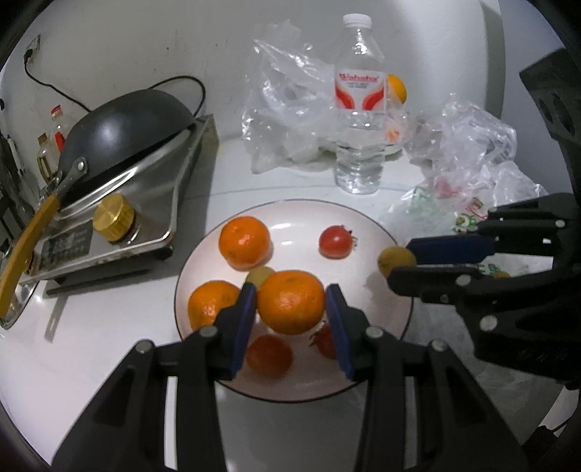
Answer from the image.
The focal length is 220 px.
What's the depth to the round tangerine at column 291, row 302?
(A) 324 mm
(B) 110 mm
(C) 189 mm

B

Say the depth of the surface at column 360, row 223.
(A) 853 mm
(B) 404 mm
(C) 1802 mm
(D) 191 mm

D

Is it more than 300 mm from the camera to the surface at column 437, row 257?
(A) No
(B) Yes

A

How far off is the surface at column 152, row 157 from whoever took this picture?
(A) 1530 mm
(B) 433 mm
(C) 814 mm
(D) 230 mm

D

